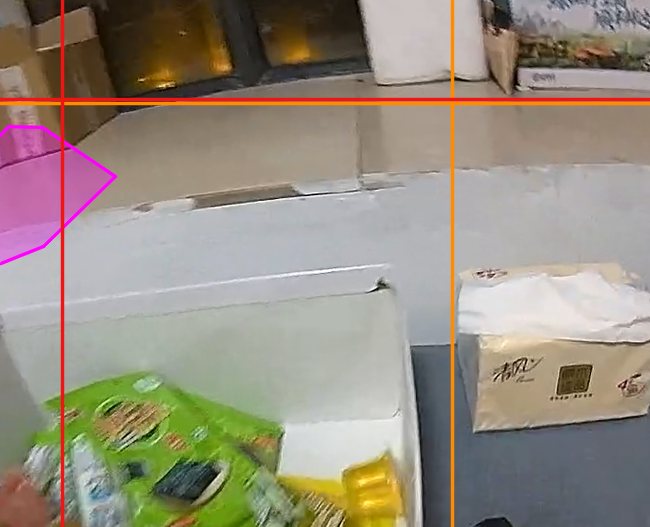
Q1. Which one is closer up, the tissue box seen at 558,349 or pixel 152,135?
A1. The tissue box seen at 558,349.

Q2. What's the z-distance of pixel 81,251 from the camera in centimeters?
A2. 49.7 cm.

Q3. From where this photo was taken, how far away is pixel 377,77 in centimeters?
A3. 77.9 cm.

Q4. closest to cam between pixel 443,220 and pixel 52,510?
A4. Pixel 52,510.

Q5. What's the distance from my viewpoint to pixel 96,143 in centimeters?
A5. 77.1 cm.

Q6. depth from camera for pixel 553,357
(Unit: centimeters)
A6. 33.1 cm.

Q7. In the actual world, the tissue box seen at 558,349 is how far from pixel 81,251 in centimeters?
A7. 40.6 cm.

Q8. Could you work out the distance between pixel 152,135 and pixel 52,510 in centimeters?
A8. 54.5 cm.

